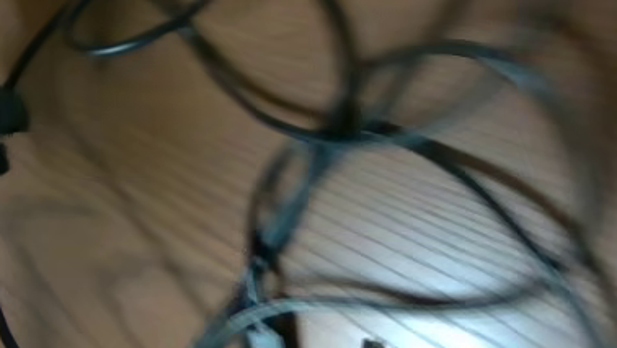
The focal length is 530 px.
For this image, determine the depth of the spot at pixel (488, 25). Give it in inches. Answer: 7.0
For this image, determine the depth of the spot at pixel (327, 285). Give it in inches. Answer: 8.3
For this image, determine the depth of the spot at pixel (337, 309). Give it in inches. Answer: 8.3
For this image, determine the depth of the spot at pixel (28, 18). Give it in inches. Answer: 11.5
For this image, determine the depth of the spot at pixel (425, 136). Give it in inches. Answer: 7.4
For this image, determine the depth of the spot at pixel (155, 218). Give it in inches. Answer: 10.1
